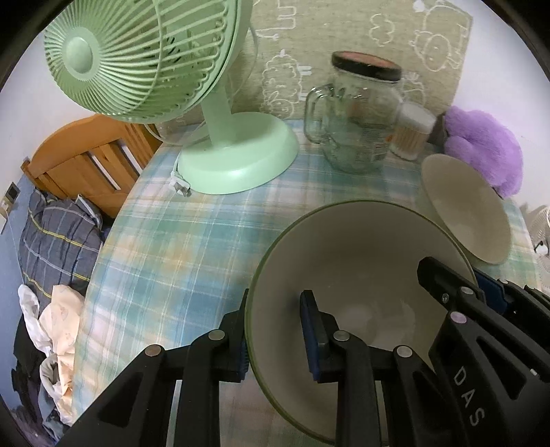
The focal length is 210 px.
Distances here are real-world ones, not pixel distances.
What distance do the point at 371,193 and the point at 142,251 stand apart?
27.2cm

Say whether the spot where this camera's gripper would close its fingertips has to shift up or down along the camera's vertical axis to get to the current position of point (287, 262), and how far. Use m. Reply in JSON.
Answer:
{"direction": "up", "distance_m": 0.023}

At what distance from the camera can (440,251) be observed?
9.9 centimetres

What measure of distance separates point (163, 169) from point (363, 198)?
0.278 m

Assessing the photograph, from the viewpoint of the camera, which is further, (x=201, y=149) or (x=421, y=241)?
(x=201, y=149)

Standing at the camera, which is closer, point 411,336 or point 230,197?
point 411,336

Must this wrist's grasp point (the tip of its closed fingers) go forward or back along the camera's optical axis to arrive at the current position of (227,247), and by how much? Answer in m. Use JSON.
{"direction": "forward", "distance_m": 0.071}

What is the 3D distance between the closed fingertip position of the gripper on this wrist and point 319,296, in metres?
0.030

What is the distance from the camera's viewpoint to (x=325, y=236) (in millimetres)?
122

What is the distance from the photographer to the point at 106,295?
0.595ft

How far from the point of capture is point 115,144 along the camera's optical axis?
1.185ft

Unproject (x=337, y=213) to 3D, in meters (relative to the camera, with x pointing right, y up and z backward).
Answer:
(0.035, 0.015, -0.117)

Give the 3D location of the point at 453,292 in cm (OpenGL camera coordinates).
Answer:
(9.1, -2.7, -7.8)

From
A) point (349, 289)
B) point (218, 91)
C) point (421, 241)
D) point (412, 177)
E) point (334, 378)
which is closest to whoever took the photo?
point (334, 378)

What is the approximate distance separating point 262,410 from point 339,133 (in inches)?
10.53

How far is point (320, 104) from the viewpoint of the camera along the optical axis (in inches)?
7.14

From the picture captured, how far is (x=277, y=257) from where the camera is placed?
104 millimetres

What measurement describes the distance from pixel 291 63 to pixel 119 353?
424 mm

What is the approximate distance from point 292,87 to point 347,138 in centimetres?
15.3

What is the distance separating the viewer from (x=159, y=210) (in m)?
0.232

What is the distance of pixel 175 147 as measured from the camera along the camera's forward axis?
0.297 m

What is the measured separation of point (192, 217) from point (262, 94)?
226mm

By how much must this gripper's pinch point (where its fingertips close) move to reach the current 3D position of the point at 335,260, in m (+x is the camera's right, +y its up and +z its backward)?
(0.038, 0.022, -0.003)

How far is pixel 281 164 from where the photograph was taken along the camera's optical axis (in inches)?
9.54

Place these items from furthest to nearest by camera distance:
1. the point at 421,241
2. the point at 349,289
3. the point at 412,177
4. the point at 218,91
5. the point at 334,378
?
the point at 412,177 > the point at 218,91 > the point at 349,289 > the point at 421,241 > the point at 334,378

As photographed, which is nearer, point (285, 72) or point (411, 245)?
point (411, 245)

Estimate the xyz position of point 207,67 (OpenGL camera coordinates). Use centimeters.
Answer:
(-4.5, 11.1, -9.7)
